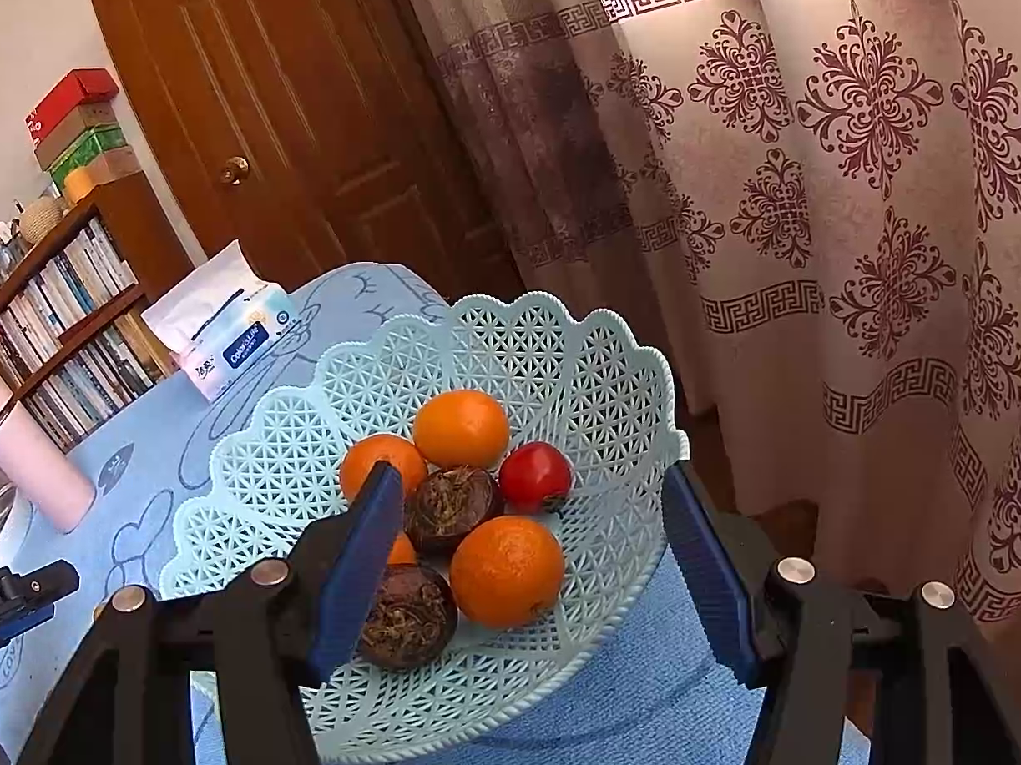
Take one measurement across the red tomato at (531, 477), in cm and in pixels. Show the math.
Physical size ≈ 2.8 cm
Edge pixels: (498, 477), (571, 477)
Size in the image = 571 - 498 = 73 px
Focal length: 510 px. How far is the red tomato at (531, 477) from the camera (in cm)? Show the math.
Distance from the camera = focal length × physical size / size in the image = 510 × 2.8 / 73 = 19.6 cm
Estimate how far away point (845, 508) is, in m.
0.481
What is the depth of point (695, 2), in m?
0.415
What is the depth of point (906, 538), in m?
0.469
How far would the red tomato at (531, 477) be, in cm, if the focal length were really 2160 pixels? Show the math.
Distance from the camera = focal length × physical size / size in the image = 2160 × 2.8 / 73 = 82.8 cm
